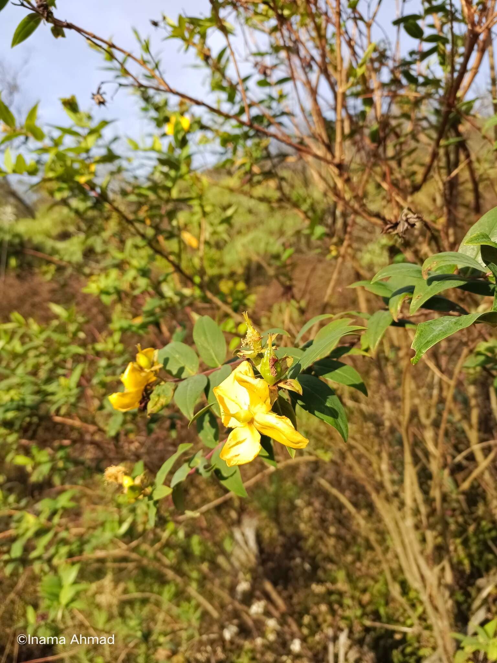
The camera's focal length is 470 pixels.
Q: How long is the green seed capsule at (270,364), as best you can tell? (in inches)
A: about 0.7 inches
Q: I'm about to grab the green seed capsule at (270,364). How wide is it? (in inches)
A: about 0.3 inches
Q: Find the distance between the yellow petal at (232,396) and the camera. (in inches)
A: about 6.6 inches
